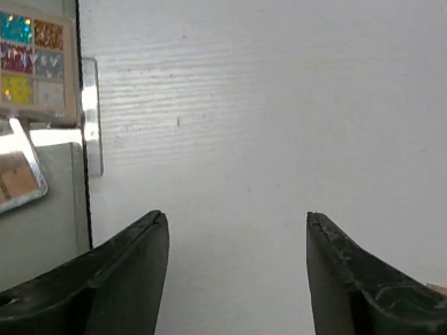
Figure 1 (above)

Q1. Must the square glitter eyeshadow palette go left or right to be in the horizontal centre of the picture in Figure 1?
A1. right

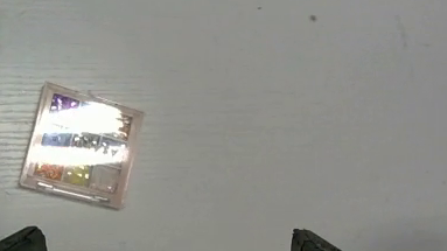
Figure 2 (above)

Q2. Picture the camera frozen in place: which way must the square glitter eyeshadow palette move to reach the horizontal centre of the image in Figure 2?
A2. right

